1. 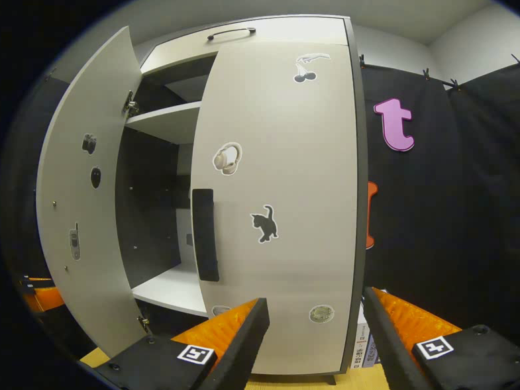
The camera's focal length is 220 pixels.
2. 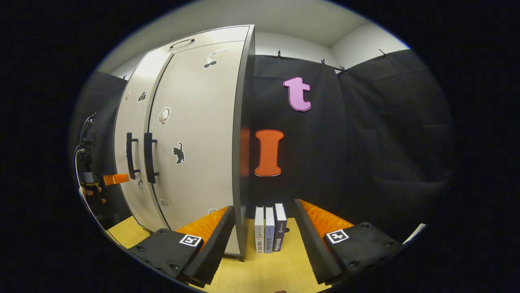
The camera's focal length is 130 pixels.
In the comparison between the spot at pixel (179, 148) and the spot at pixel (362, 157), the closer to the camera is the spot at pixel (179, 148).
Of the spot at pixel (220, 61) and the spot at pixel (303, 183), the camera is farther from the spot at pixel (303, 183).
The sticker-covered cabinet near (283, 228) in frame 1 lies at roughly 12 in from the camera.
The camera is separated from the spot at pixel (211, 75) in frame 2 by 10 in.
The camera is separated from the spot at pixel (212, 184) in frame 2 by 11 in.
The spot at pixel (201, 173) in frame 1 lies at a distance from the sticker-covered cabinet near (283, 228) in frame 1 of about 6 in.
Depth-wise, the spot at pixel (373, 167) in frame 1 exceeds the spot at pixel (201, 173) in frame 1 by 15 in.
